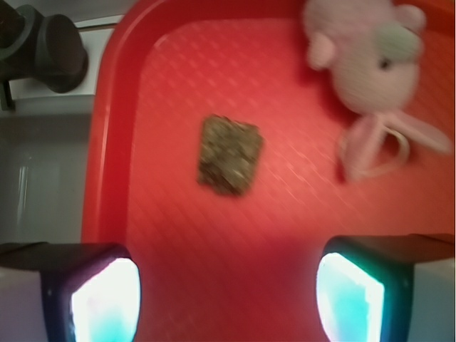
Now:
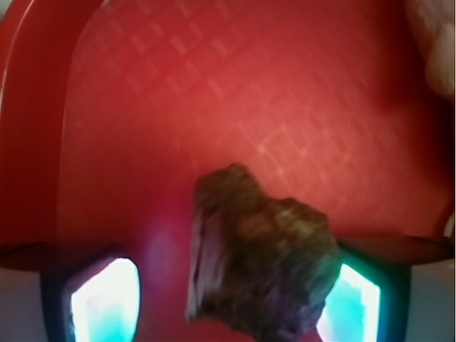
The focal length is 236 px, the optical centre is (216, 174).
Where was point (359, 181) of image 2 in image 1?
[286, 121]
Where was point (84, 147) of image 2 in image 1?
[148, 114]
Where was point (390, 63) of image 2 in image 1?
[301, 61]
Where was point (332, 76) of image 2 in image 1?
[269, 71]
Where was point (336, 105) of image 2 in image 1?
[272, 85]
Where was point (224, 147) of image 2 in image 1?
[217, 109]
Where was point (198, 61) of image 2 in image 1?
[203, 70]
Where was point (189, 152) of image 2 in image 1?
[200, 113]
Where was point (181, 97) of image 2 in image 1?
[195, 87]
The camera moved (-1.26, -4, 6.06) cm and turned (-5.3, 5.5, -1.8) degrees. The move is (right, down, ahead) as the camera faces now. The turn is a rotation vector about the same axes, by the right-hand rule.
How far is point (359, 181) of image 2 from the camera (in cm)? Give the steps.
In image 1: (286, 121)
Lens distortion: small
With the camera's turn undone = (286, 121) rotated by (5.3, -5.5, 1.8) degrees = (265, 101)
Disparity in x = 265 - 359 = -94 px
Pixels from centre = 265 - 216 = 49 px
Depth = (focal length * move right - pixels from centre * move ahead) / disparity = (236 * (-1.26) - 49 * 6.06) / (-94) = (-297.36 - 296.94) / (-94) = -594.3 / (-94) = 6.3 cm
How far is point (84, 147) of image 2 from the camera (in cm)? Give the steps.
In image 1: (148, 114)
Lens distortion: small
With the camera's turn undone = (148, 114) rotated by (5.3, -5.5, 1.8) degrees = (123, 85)
Disparity in y = 85 - 147 = -62 px
Pixels from centre = 85 - 174 = -89 px
Depth = (focal length * move down - pixels from centre * move ahead) / disparity = (236 * (-4) - (-89) * 6.06) / (-62) = (-944 - (-539.34)) / (-62) = -404.66 / (-62) = 6.5 cm
